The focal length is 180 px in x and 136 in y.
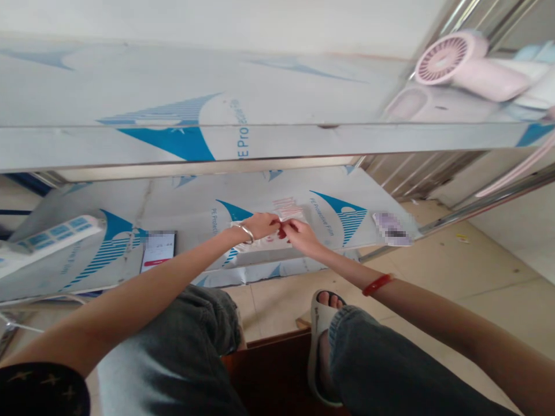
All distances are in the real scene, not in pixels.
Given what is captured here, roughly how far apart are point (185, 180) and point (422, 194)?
68.95 inches

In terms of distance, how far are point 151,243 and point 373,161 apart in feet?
3.20

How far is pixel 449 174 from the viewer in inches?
51.55

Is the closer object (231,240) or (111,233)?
(231,240)

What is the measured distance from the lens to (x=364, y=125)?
14.5cm

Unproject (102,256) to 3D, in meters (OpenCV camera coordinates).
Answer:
(-0.450, 0.165, 0.456)

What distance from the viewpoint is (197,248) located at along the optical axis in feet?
0.84

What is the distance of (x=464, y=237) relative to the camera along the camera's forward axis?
4.009 ft

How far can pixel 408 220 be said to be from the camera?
62.7cm

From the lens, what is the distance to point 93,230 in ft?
1.60

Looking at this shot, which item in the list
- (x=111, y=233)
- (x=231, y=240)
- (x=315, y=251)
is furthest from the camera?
(x=111, y=233)

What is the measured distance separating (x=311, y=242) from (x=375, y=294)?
0.451ft

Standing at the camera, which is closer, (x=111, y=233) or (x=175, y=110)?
(x=175, y=110)

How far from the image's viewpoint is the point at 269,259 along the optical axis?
0.51 metres

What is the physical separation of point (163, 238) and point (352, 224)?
576 mm

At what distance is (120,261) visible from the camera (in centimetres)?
45.1

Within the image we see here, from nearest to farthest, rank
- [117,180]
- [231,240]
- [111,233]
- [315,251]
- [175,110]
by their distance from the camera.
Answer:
[175,110], [231,240], [315,251], [111,233], [117,180]

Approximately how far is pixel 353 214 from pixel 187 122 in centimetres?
62.1

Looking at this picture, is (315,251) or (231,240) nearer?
(231,240)

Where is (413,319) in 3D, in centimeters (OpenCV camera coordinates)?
(18.1, 19.8, 25.1)

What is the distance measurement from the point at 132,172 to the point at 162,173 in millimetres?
106

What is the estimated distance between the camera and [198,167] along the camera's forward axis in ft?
2.50

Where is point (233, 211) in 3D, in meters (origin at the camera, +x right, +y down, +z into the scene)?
(-0.148, 0.016, 0.617)
